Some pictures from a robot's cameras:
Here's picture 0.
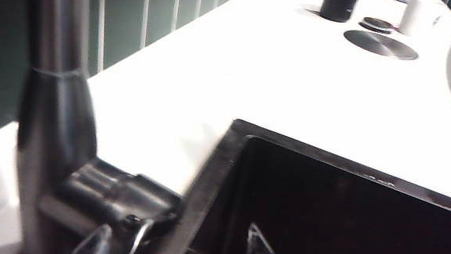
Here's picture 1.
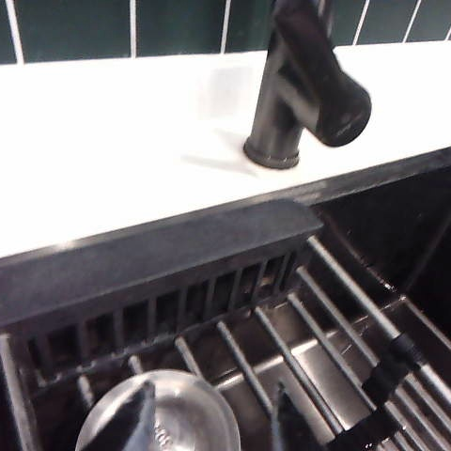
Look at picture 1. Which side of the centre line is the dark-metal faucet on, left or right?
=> right
